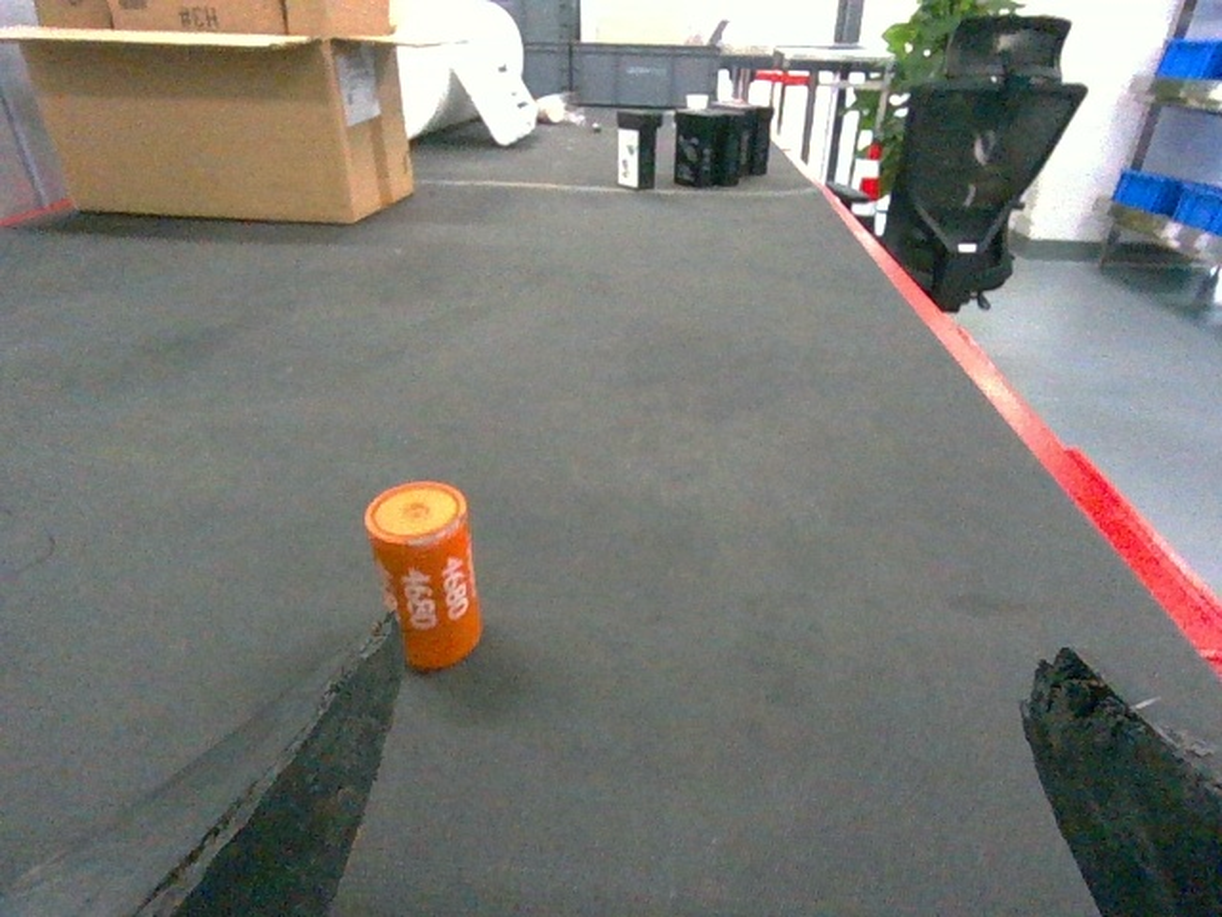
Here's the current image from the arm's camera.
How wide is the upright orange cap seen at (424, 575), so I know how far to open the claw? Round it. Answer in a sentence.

The breadth of the upright orange cap seen at (424, 575) is about 4 cm.

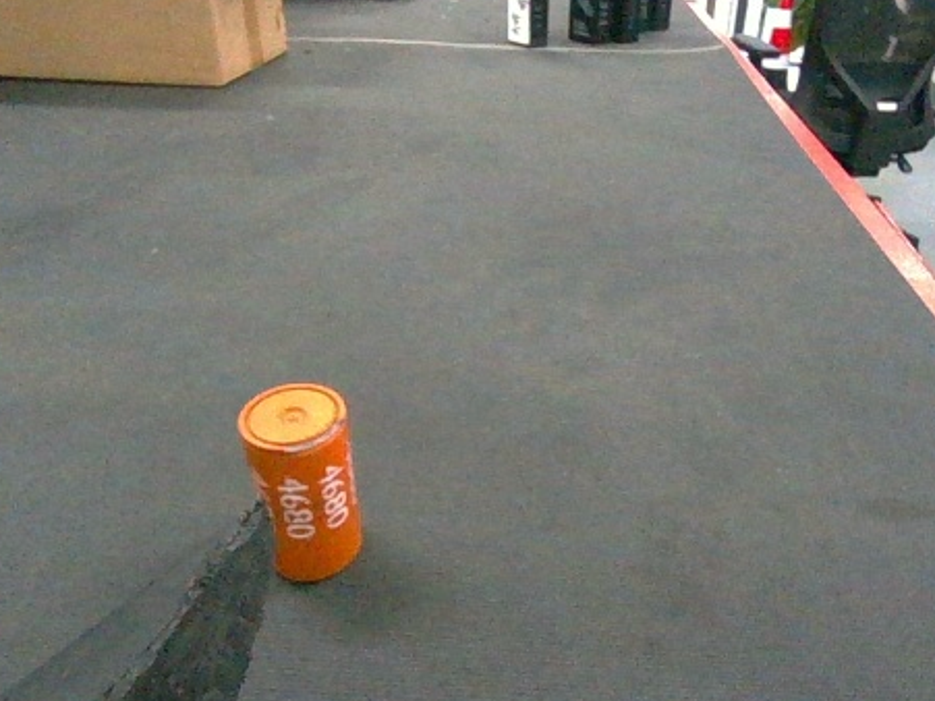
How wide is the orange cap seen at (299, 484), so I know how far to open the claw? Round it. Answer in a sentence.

The breadth of the orange cap seen at (299, 484) is about 4 cm.

